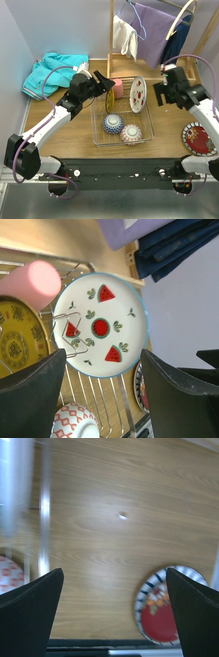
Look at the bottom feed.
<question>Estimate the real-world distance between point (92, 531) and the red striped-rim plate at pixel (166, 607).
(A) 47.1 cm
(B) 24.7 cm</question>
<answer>B</answer>
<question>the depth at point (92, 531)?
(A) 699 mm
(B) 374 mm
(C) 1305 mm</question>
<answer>B</answer>
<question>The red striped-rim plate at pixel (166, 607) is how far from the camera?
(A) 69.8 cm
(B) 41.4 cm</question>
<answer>B</answer>
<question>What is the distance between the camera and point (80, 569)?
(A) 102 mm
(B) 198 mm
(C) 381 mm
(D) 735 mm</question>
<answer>C</answer>
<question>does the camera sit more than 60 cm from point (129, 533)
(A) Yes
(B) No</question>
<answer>B</answer>
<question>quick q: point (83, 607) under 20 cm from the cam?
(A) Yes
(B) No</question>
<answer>B</answer>
